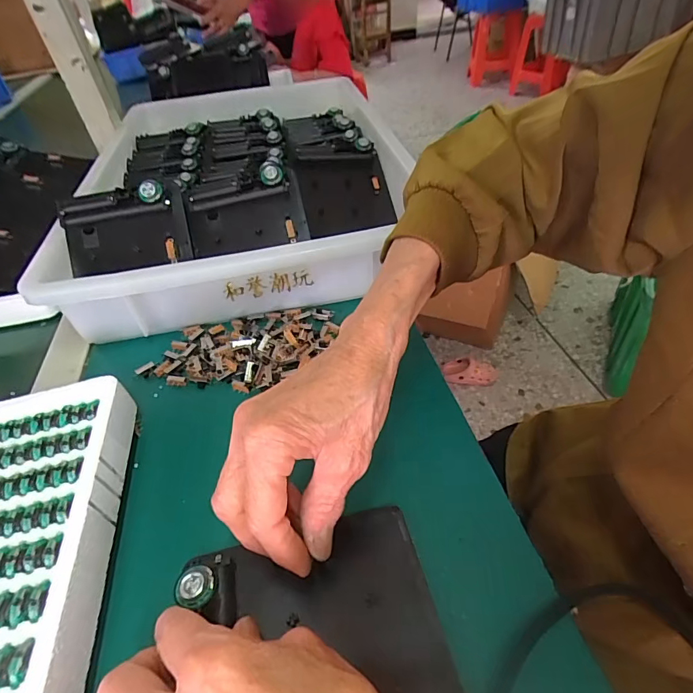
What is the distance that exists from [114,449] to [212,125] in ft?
1.859

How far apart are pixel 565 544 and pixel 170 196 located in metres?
0.442

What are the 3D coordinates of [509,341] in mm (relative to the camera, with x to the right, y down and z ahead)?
(548, -18, 1438)

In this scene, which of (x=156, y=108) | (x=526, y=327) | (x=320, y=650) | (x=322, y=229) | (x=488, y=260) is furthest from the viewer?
(x=526, y=327)

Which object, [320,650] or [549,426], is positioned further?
[549,426]

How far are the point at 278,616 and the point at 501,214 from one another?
0.278 metres

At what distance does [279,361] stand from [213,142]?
1.445 feet

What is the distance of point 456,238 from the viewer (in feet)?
0.899

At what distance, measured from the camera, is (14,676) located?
0.635ft

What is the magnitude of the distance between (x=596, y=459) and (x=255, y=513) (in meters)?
0.280

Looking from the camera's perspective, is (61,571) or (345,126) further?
(345,126)

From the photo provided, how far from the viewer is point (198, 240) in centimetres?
41.9

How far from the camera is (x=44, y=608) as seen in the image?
0.699 feet

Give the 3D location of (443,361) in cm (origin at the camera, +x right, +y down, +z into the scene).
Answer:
(31.6, 4.8, 139.6)

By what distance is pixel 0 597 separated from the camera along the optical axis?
221mm

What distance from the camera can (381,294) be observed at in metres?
0.247

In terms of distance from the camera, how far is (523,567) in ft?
0.773

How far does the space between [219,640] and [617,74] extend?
323 mm

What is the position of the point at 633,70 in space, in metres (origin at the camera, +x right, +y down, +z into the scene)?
(0.147, -0.141, 0.218)

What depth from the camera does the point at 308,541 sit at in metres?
0.221

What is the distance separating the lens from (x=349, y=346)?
0.226 m

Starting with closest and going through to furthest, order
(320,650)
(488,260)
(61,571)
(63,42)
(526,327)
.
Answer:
(320,650) → (61,571) → (488,260) → (63,42) → (526,327)

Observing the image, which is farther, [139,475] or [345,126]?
[345,126]
